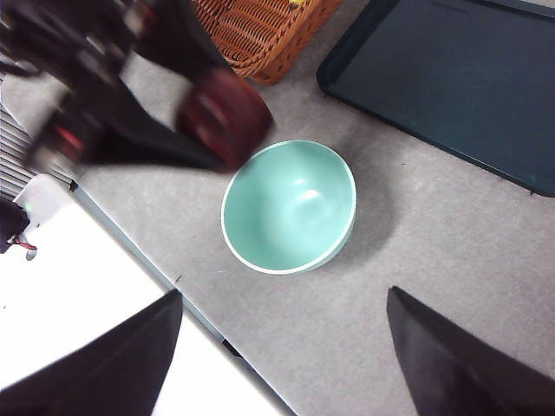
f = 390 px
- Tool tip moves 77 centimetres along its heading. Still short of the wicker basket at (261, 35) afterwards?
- No
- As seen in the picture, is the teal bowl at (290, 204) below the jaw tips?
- No.
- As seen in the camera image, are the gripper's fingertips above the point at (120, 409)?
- Yes.
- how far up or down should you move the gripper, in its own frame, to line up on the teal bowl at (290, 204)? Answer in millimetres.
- The up/down move of the end effector in its own frame that lines it up with the teal bowl at (290, 204) is 61 millimetres down.
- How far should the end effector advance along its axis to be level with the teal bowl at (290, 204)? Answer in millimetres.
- 245 millimetres from the fingertips.
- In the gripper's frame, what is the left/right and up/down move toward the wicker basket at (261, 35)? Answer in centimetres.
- You'd move 2.8 centimetres to the left and 9.4 centimetres up.
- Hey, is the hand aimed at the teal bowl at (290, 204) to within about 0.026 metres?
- No
